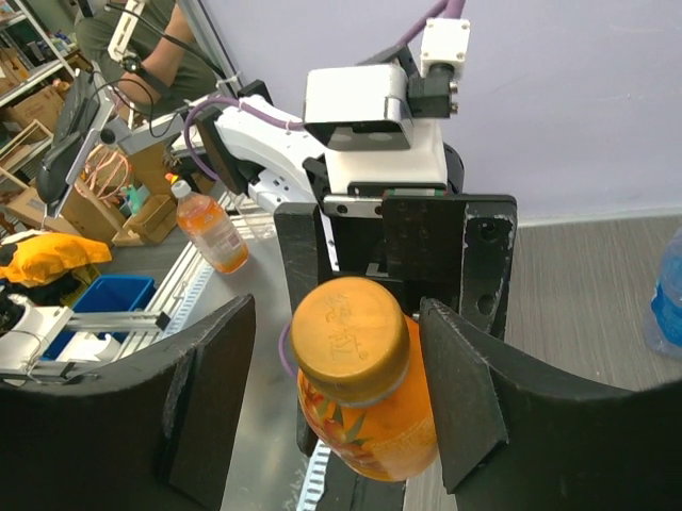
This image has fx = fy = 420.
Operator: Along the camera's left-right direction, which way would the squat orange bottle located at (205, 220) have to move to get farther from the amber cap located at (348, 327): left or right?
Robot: Left.
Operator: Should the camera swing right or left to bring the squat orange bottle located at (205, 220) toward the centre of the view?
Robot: Left.
